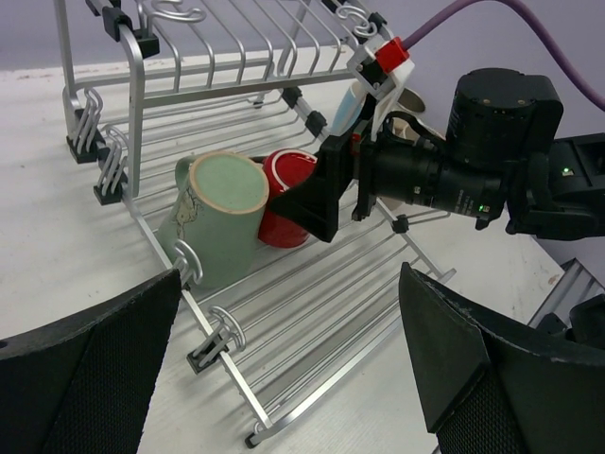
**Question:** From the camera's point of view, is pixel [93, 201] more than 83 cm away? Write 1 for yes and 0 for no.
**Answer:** 0

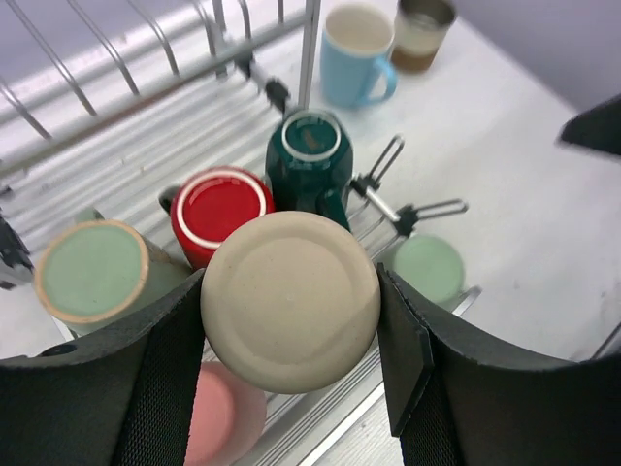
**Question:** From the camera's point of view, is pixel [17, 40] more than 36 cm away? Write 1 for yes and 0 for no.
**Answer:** 1

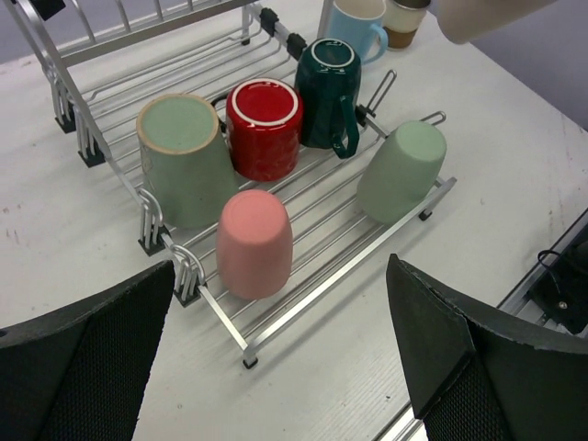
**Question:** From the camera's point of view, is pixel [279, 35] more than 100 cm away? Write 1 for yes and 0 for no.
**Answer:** 0

